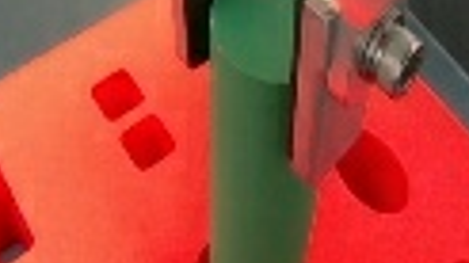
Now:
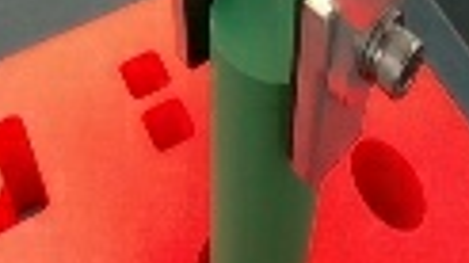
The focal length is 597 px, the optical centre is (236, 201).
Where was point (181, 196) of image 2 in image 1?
[169, 213]
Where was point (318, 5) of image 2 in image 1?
moved
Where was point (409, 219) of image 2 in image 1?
[395, 202]
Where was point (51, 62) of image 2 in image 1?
[18, 95]
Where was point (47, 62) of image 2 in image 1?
[14, 96]
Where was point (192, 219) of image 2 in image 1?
[183, 234]
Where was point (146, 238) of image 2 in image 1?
[139, 261]
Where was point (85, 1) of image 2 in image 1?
[39, 27]
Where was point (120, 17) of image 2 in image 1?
[84, 39]
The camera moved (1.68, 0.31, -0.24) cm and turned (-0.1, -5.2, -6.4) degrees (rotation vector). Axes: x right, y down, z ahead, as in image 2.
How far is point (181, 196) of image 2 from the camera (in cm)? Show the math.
Match in image 1: (169, 213)
Lens distortion: small
Corrected for the turn = (169, 213) rotated by (0.1, 5.2, 6.4) degrees = (222, 207)
Shift in x = 222 − 181 = 41 px
Pixels from centre = 222 − 236 = -14 px
Depth = (focal length × move right − pixels from centre × move ahead) ÷ shift = (597 × 1.68 − (-14) × (-0.24)) ÷ 41 = (1002.96 − 3.36) ÷ 41 = 999.6 ÷ 41 = 24.4 cm
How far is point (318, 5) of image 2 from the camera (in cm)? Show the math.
Match in image 1: it moved, so can't triangulate
Depth ≈ 10.7 cm
